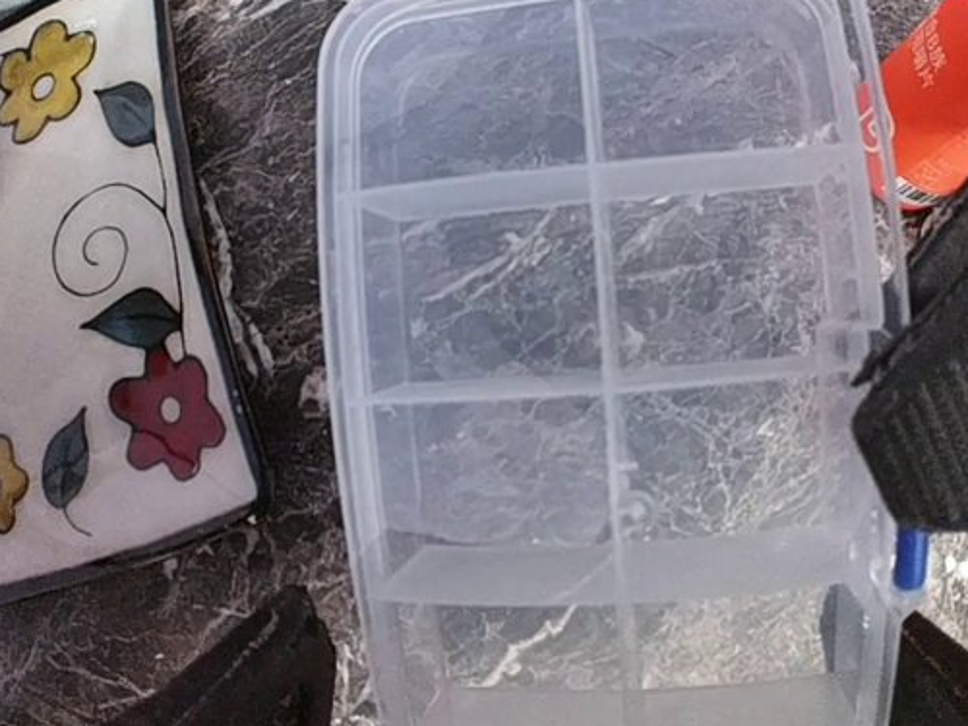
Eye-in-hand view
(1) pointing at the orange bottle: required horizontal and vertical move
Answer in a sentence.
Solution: Before approaching the orange bottle, the arm must first move 10.6 cm to the right and 7.2 cm up.
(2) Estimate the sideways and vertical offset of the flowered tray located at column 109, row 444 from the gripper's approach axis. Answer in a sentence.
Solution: The sideways and vertical offset from the gripper's axis to the flowered tray located at column 109, row 444 is 14.1 cm to the left and 2.8 cm down.
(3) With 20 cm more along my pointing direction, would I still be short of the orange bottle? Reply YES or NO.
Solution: NO
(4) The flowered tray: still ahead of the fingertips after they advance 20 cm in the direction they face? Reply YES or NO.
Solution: NO
